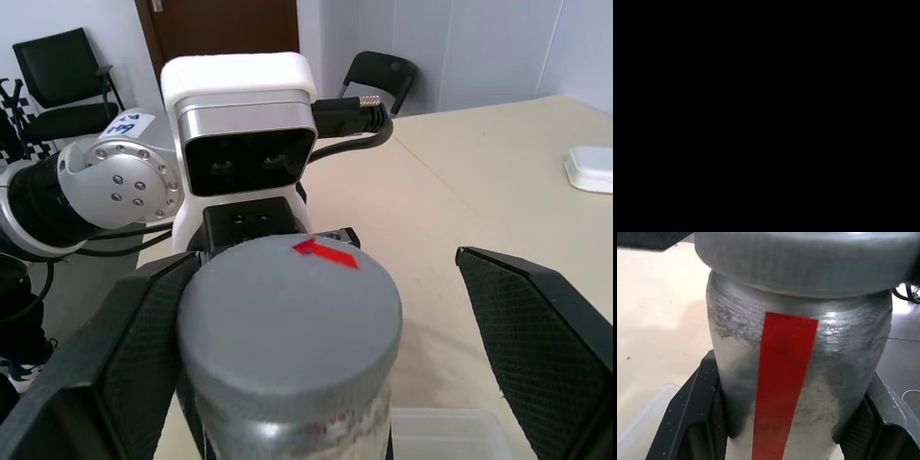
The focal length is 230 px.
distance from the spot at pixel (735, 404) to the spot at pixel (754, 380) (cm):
1.2
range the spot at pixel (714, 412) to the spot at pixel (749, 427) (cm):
1.1
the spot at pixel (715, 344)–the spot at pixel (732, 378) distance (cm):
1.0
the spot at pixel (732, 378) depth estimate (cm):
6.1
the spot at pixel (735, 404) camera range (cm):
6.5
